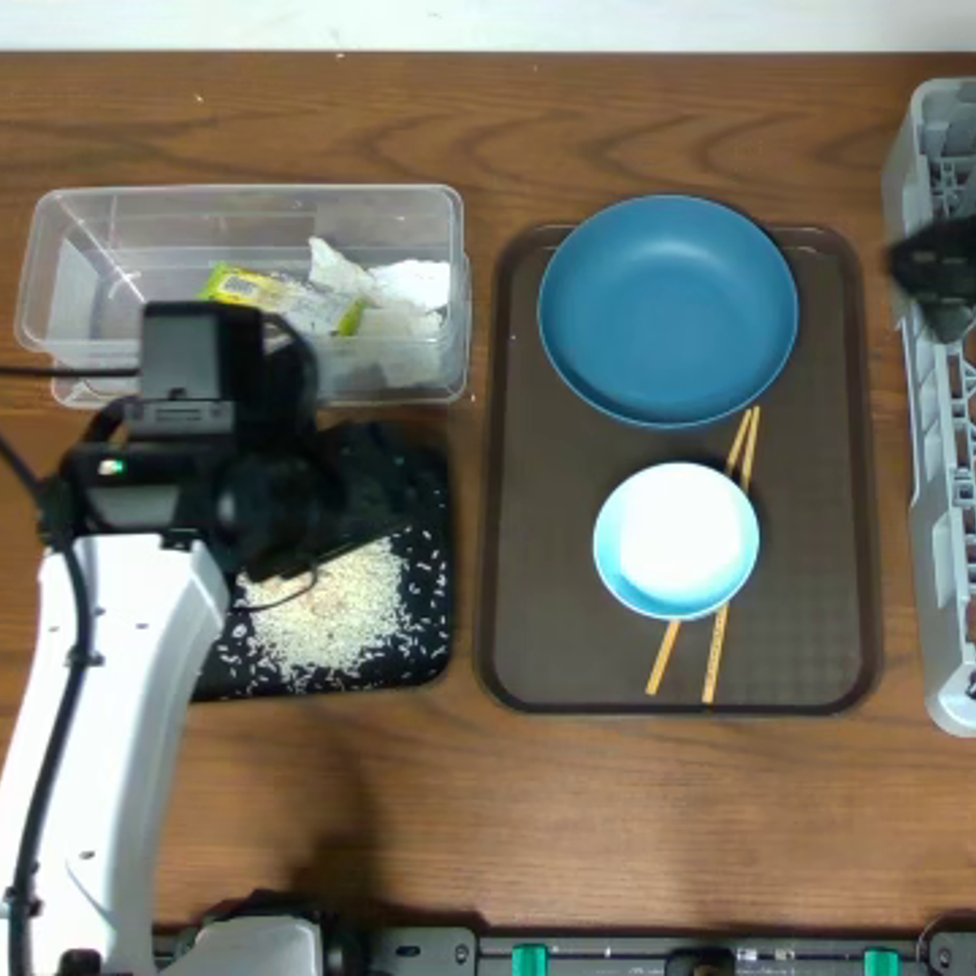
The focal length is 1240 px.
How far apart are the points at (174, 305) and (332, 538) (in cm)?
16.5
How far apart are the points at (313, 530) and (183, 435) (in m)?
0.106
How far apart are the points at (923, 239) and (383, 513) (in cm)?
32.4
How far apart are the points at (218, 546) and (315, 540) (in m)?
0.146
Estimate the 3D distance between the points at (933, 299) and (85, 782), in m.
0.452
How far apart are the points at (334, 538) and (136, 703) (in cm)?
23.6
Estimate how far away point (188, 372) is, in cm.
58.4
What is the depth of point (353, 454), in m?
0.692
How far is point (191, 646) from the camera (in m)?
0.511
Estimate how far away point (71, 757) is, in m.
0.449
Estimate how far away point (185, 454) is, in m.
0.537
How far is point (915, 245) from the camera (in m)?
0.652
